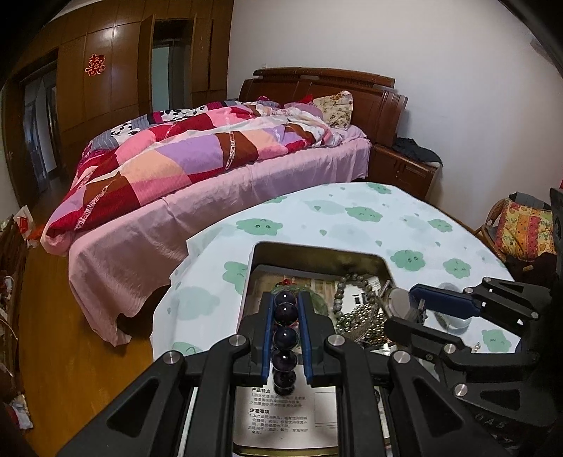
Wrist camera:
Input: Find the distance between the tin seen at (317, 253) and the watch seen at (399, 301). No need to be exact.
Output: Approximately 4in.
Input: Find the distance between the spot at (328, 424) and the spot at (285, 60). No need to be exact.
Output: Approximately 113in.
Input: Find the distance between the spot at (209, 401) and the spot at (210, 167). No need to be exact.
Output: Approximately 32in.
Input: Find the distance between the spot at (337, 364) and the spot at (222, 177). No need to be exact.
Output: Approximately 32in.
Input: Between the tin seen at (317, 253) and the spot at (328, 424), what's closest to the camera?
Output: The spot at (328, 424).
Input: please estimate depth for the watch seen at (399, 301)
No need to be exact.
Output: Approximately 5in.
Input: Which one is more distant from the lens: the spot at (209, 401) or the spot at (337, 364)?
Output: The spot at (337, 364).
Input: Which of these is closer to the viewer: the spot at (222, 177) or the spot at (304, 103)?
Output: The spot at (222, 177).
